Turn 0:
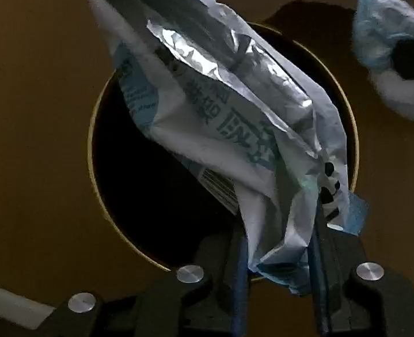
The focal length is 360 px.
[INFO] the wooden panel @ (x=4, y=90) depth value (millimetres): 572
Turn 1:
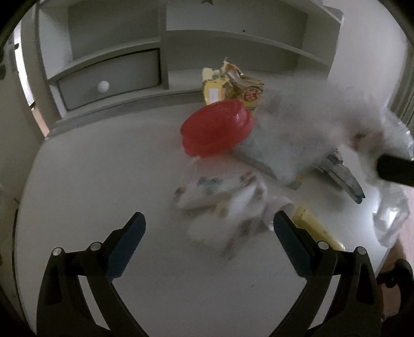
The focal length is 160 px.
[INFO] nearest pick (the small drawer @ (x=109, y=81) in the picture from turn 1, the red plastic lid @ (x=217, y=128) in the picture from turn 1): red plastic lid
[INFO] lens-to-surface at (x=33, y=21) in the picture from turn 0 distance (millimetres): 582
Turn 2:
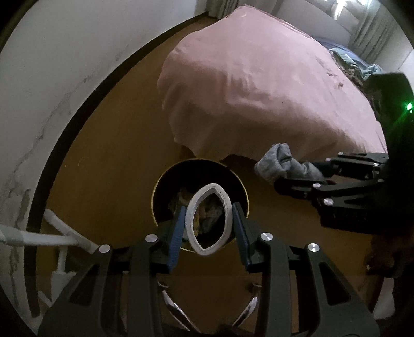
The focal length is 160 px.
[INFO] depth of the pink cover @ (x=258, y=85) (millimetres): 359
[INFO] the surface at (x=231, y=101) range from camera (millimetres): 352
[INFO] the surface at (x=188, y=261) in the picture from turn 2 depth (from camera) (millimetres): 537
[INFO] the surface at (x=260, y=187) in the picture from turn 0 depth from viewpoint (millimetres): 108
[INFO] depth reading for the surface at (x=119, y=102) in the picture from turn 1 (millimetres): 248
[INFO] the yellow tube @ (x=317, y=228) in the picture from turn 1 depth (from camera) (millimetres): 121
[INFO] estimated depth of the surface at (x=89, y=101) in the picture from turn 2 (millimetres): 670
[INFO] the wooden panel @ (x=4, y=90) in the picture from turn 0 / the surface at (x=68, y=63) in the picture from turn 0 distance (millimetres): 141
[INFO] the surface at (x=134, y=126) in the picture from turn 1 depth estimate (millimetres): 209
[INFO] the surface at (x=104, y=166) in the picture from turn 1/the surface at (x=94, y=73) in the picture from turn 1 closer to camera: surface at (x=104, y=166) in the picture from turn 1
